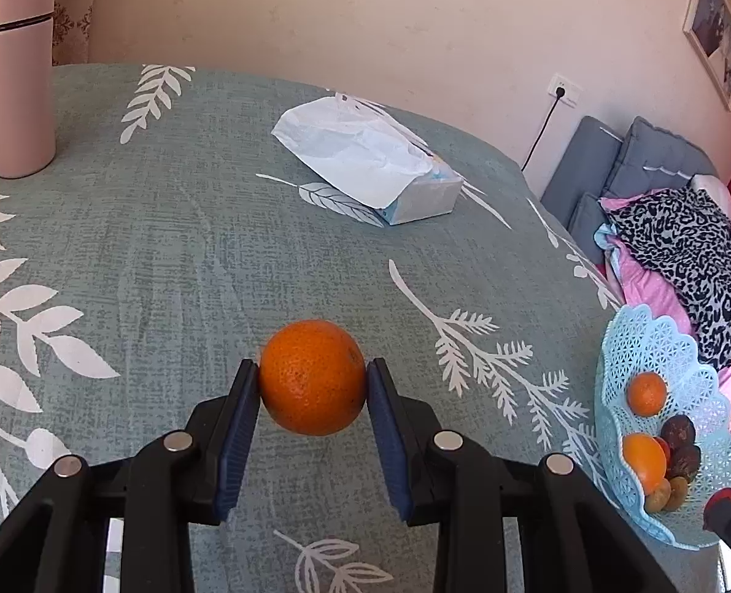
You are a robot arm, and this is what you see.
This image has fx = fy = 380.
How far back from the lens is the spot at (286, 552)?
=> around 0.126m
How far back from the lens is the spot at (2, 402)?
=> around 0.106m
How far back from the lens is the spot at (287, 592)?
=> around 0.114m
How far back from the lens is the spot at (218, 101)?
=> around 0.337m
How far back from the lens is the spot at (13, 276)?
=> around 0.144m
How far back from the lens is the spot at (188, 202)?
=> around 0.237m
